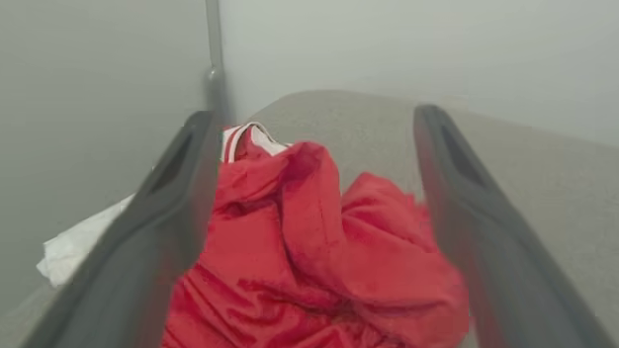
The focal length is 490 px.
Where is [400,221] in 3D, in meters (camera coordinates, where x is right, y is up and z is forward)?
(0.053, -0.027, 0.285)

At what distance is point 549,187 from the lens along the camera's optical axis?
1.230 feet

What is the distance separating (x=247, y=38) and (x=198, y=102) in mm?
140

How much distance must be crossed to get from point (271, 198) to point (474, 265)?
21.7 cm

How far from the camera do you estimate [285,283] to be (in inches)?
10.11

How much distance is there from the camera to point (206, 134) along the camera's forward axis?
0.093 m

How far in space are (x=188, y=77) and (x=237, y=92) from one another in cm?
11.1

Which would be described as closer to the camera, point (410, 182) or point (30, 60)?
point (410, 182)

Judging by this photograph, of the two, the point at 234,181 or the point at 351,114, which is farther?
the point at 351,114

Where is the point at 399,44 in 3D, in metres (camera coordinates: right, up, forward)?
(0.129, 0.184, 0.671)

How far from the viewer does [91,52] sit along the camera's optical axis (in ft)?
2.059

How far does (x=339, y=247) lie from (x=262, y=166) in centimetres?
6.4

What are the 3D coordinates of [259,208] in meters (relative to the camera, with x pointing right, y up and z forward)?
(-0.028, -0.019, 0.286)

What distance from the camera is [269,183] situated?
280mm

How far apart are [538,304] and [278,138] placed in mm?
399

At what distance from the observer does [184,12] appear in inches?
29.04

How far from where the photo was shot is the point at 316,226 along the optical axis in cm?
26.3

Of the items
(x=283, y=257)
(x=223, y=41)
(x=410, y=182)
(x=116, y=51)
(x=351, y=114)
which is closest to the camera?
(x=283, y=257)

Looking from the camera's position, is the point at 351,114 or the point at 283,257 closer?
the point at 283,257

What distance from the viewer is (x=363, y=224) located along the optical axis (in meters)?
0.283

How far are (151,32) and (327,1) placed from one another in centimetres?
26.3

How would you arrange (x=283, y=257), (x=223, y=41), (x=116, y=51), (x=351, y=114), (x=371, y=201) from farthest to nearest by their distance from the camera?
1. (x=223, y=41)
2. (x=116, y=51)
3. (x=351, y=114)
4. (x=371, y=201)
5. (x=283, y=257)

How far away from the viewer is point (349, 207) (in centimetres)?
31.8
